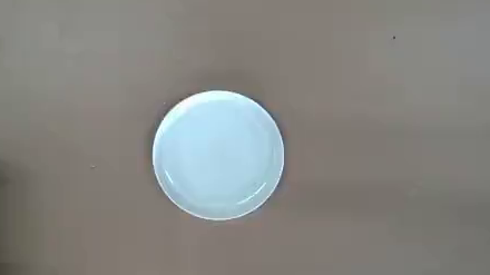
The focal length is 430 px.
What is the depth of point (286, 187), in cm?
63.9
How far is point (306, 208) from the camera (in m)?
0.65
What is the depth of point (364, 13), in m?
0.59
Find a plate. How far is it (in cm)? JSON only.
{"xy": [217, 149], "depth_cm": 61.8}
